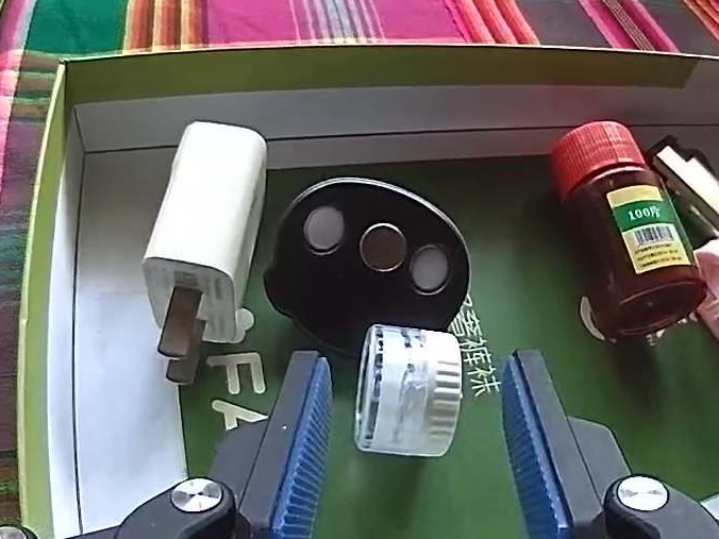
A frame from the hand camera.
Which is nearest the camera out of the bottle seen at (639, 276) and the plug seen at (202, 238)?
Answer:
The plug
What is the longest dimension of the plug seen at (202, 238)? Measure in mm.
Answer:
About 59 mm
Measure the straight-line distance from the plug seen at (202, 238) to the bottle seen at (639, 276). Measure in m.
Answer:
About 0.103 m
